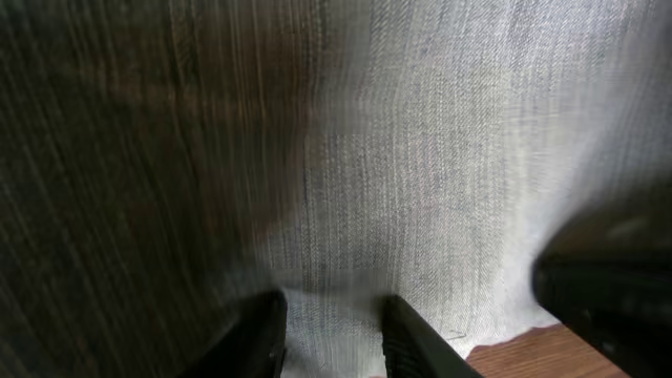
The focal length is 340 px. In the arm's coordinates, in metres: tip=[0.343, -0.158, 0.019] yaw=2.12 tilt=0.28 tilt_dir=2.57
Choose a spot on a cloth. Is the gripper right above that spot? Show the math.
Cloth: at (347, 151)
Where the gripper would land: (328, 295)
Gap right in the image ≈ 0.006 m
Gap up in the image ≈ 0.044 m
Image right, in the arm's axes = (cos(yaw), sin(yaw)) = (cos(2.12), sin(2.12)) = (-0.522, 0.853)
Image up, in the arm's axes = (-sin(yaw), cos(yaw)) = (-0.853, -0.522)
Move = gap right × image right + gap up × image up = 0.006 × (-0.522, 0.853) + 0.044 × (-0.853, -0.522) = (-0.041, -0.018) m
New position = tip + move = (0.343, -0.158) + (-0.041, -0.018) = (0.302, -0.176) m
Length of the move = √((-0.041)² + (-0.018)²) = 0.045 m
Lined up (within 0.02 m)? 0.045 ≥ 0.02, so no
